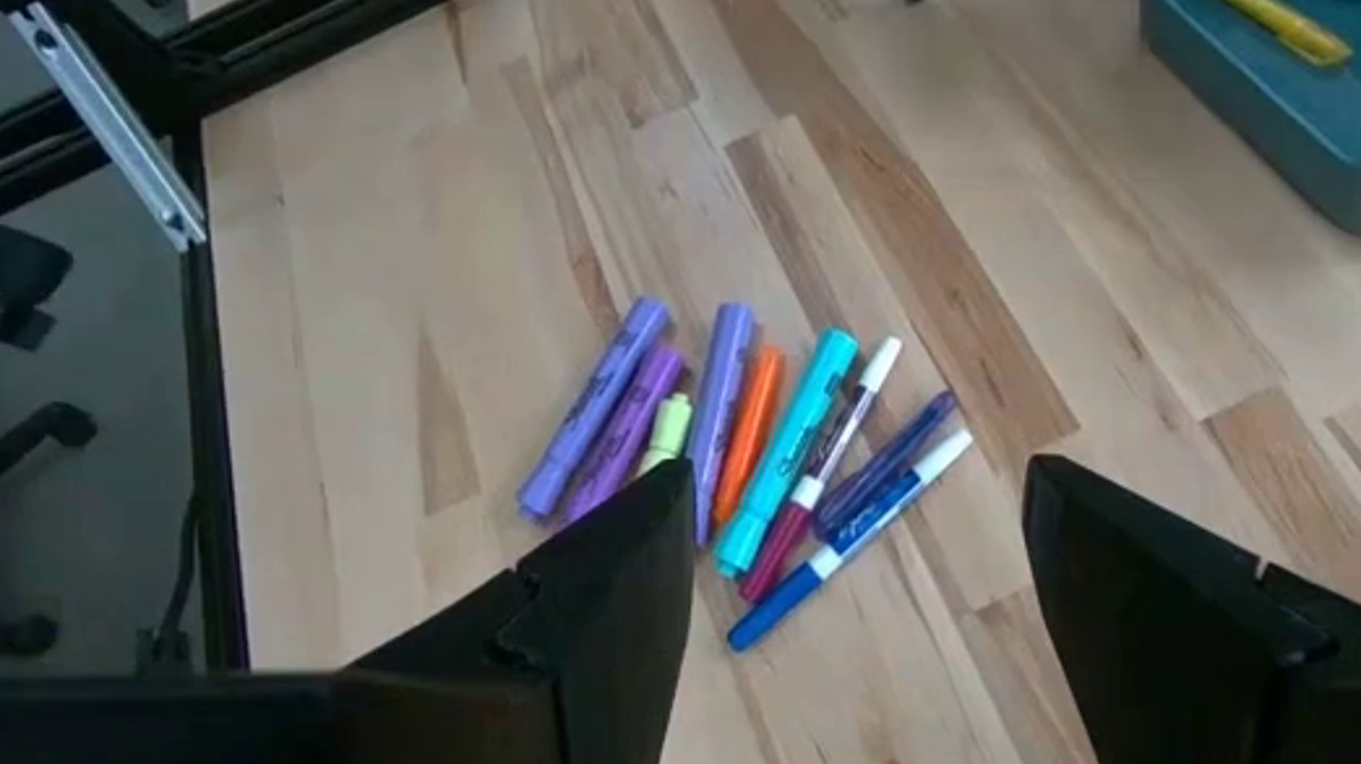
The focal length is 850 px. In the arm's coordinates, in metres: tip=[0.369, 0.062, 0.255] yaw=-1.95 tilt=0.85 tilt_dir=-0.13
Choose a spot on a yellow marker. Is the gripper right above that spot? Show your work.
Yellow marker: pixel (1323, 48)
Going straight down, the gripper lands at: (993, 673)
Error right in the picture ~ 0.188 m
Error up in the picture ~ 0.284 m
Picture right, in the arm's axes = (cos(yaw), sin(yaw)) = (cos(-1.95), sin(-1.95)) = (-0.370, -0.929)
Picture up, in the arm's axes = (-sin(yaw), cos(yaw)) = (0.929, -0.370)
Move = error right * picture right + error up * picture up = 0.188 * (-0.370, -0.929) + 0.284 * (0.929, -0.370) = (0.194, -0.280) m
New position = tip + move = (0.369, 0.062) + (0.194, -0.280) = (0.563, -0.218) m
Length of the move = sqrt(0.194**2 + (-0.280)**2) = 0.341 m
Lined up (within 0.02 m)? 0.341 >= 0.02, so no
